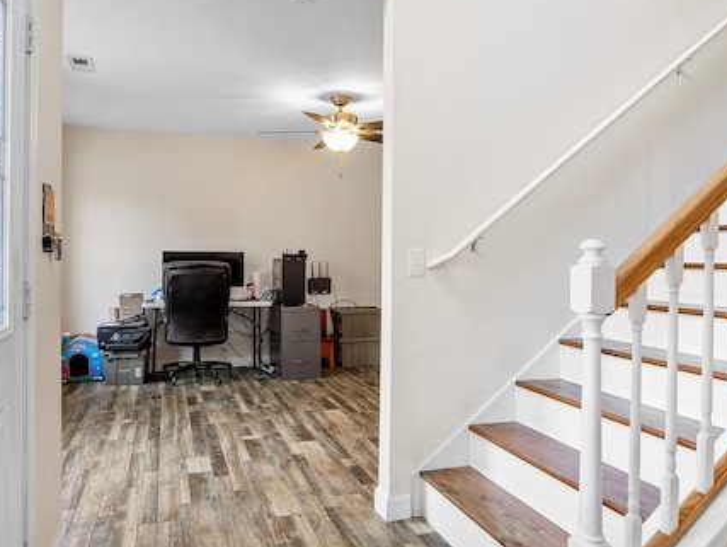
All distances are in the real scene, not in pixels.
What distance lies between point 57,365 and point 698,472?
7.02 ft

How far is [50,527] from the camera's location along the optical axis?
191 cm

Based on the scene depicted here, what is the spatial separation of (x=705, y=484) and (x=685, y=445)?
0.21 m

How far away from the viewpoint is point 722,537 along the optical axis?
1.49 metres

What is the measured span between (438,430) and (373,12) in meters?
2.17

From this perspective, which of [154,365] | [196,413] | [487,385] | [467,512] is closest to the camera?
[467,512]

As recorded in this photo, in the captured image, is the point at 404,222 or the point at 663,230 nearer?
the point at 663,230

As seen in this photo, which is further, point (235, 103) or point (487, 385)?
point (235, 103)

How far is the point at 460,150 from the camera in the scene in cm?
242

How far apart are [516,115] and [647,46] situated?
83 cm

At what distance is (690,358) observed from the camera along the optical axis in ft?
7.45

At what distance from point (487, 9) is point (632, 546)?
2.14 m

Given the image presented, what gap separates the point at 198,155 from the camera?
18.7 feet

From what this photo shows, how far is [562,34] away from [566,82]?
23 centimetres

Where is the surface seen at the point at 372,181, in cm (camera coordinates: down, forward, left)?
(-110, 638, -9)

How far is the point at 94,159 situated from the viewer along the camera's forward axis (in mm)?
5359

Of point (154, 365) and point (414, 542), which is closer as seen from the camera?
point (414, 542)

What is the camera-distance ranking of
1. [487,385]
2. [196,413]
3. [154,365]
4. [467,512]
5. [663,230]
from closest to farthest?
1. [663,230]
2. [467,512]
3. [487,385]
4. [196,413]
5. [154,365]

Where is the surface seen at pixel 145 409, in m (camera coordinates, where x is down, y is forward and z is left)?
(1.04, 4.11, 1.67)

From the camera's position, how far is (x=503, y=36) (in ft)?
8.08

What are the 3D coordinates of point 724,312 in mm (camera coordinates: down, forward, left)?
(148, 2157, -1394)

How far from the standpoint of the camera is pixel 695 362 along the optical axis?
220 cm

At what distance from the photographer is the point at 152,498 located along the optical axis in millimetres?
2580
